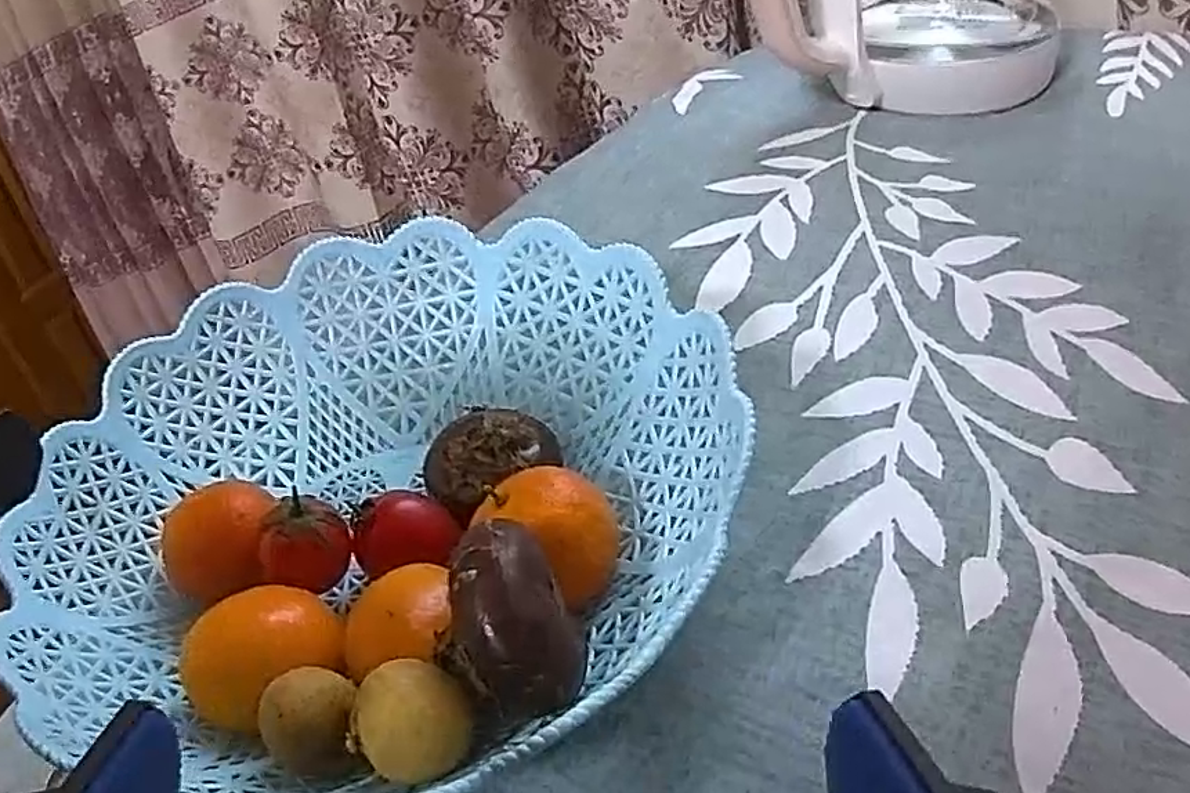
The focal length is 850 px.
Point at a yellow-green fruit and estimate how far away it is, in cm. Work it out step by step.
Location: (413, 712)
Edges: (354, 710), (472, 734)
Span in pixels = sqrt((472 - 354)^2 + (734 - 710)^2) = 120 px
Physical span: about 2.4 cm
Depth = focal length * physical span / span in pixels = 850 * 2.4 / 120 = 17.0 cm
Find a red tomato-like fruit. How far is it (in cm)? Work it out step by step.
Location: (398, 531)
Edges: (356, 540), (456, 521)
Span in pixels = sqrt((456 - 356)^2 + (540 - 521)^2) = 102 px
Physical span: about 2.8 cm
Depth = focal length * physical span / span in pixels = 850 * 2.8 / 102 = 23.3 cm
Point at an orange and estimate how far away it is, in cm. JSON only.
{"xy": [268, 630], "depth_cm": 20.0}
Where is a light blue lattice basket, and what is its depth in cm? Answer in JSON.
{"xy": [329, 381], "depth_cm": 29.9}
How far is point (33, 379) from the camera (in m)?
1.61
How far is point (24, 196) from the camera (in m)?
1.49
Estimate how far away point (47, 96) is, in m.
1.18
